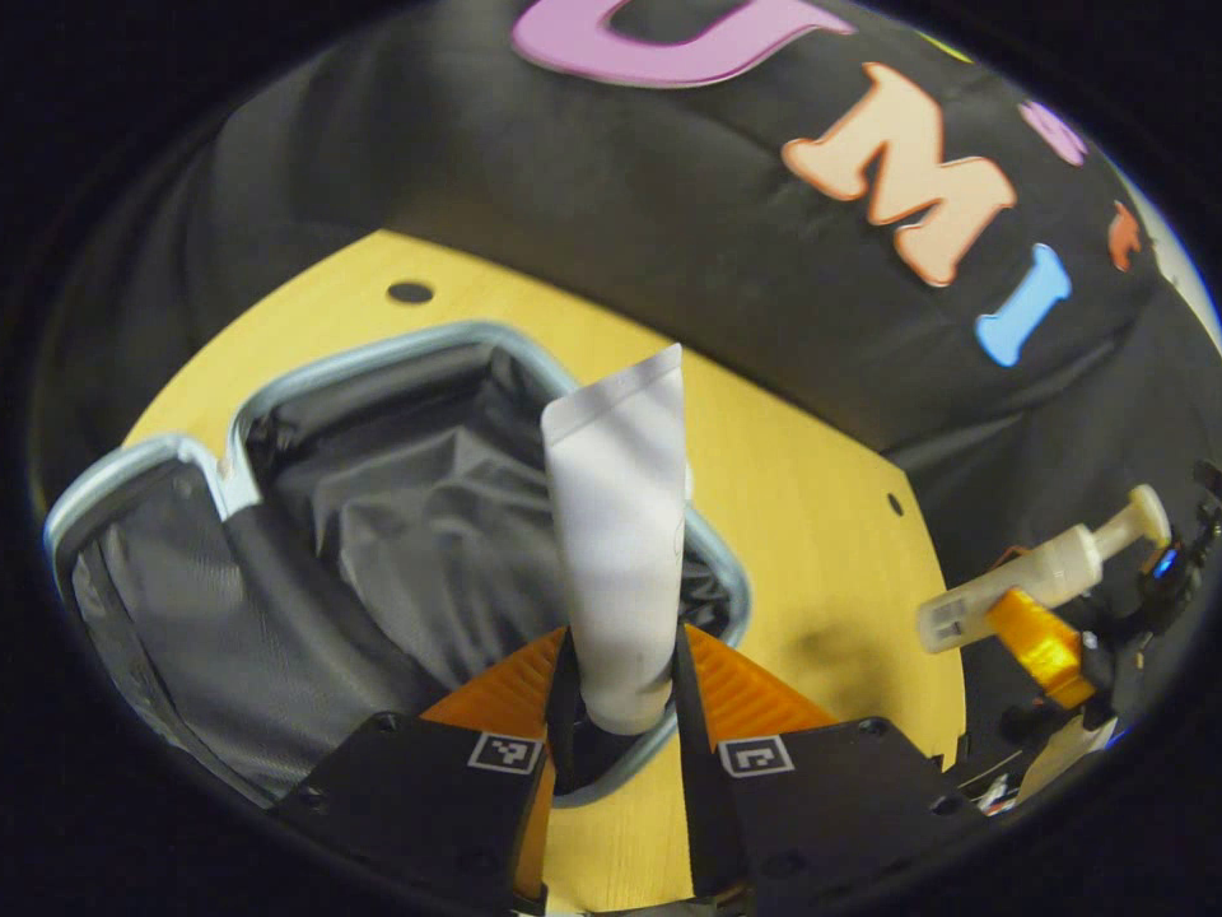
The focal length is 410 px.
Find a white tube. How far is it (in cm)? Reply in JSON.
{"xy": [615, 424], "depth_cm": 8.2}
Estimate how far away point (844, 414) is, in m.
0.658
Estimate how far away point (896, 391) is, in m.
0.599
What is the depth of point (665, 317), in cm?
51.6
